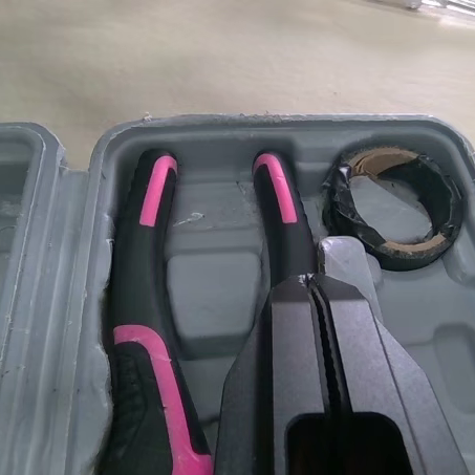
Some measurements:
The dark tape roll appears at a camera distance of 0.14 m.
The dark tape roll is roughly 0.04 m across.
